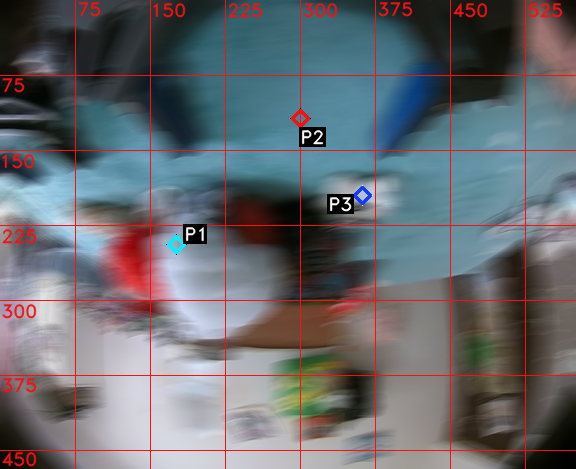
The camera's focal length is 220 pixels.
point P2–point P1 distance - 3.6 inches
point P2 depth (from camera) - 3.8 inches
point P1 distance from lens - 4.4 inches
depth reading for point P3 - 5.4 inches
